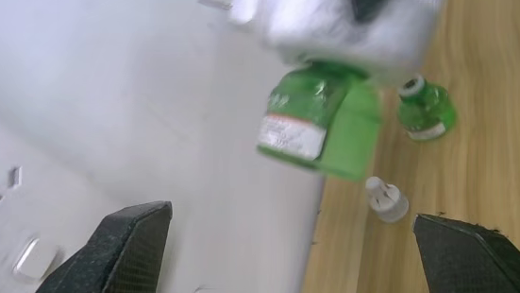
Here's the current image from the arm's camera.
width (the green liquid bottle):
46 mm
depth of the green liquid bottle:
139 mm
the small white cap camera depth:
318 mm
